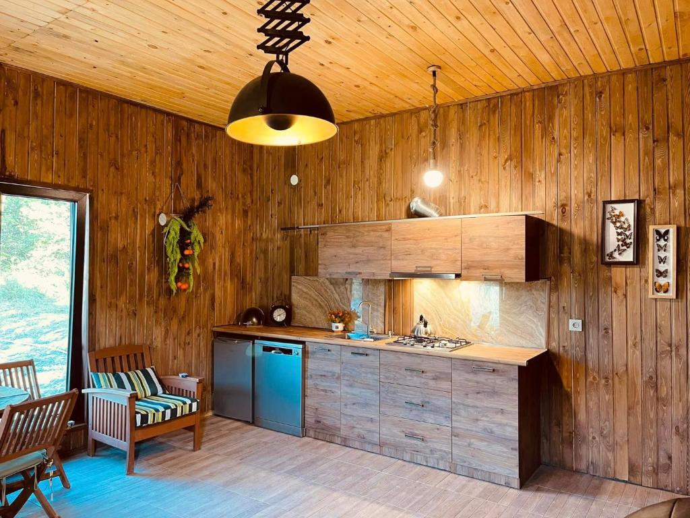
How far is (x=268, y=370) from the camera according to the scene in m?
4.64

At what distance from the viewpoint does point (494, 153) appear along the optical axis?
13.7ft

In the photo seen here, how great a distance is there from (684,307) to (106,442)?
4.32 m

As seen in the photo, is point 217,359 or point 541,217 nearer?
point 541,217

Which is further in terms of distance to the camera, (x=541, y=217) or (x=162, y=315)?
(x=162, y=315)

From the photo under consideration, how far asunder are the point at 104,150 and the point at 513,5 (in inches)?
132

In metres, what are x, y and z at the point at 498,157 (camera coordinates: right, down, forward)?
(1.28, -0.85, 4.14)

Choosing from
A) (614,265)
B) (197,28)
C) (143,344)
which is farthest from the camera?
(143,344)

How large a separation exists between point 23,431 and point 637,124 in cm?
439

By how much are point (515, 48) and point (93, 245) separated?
140 inches

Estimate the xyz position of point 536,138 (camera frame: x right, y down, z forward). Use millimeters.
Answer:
(1534, -966, 3975)

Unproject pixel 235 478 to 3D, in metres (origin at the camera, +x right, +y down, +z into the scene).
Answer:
(-0.79, 1.59, 3.59)

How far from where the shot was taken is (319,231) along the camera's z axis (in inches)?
189

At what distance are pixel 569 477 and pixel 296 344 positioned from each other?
2400 mm

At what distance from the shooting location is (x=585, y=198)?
376 cm

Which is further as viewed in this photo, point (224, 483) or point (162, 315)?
point (162, 315)

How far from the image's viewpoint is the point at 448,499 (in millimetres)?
3277

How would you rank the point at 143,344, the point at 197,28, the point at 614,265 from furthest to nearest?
the point at 143,344 → the point at 614,265 → the point at 197,28

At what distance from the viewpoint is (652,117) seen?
3521 millimetres

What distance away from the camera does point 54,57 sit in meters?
3.48

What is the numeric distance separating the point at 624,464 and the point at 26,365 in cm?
438

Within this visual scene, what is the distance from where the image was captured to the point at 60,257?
157 inches

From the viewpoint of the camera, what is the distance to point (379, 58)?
3.48 metres
